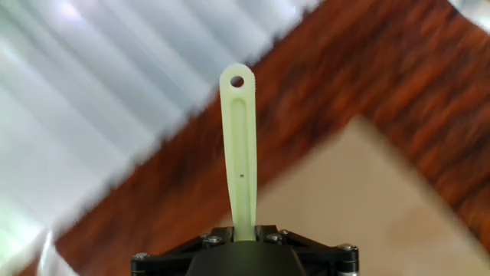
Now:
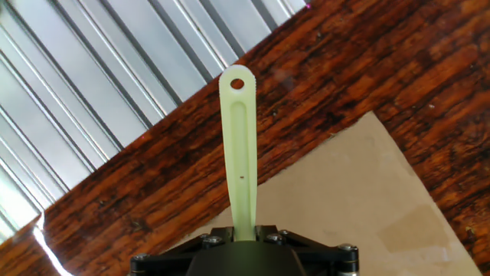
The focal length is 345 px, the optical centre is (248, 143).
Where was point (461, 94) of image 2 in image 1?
[436, 99]
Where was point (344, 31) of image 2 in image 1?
[314, 54]
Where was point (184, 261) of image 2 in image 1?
on the gripper
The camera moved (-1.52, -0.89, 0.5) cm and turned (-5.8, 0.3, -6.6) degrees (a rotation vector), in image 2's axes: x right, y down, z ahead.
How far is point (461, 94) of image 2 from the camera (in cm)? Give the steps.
Same point in image 1: (436, 99)
Lens distortion: small
Without the rotation = (436, 99) rotated by (5.8, -0.3, 6.6) degrees = (442, 85)
Disparity in x = 442 − 461 = -19 px
Pixels from centre = 442 − 248 = 194 px
Depth = (focal length × move right − pixels from centre × move ahead) ÷ disparity = (345 × (-1.52) − 194 × 0.5) ÷ (-19) = (-524.4 − 97) ÷ (-19) = -621.4 ÷ (-19) = 32.7 cm
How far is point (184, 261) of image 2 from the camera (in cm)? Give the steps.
Same point in image 1: it moves with the camera, so can't triangulate
Depth by eye ≈ 12.8 cm
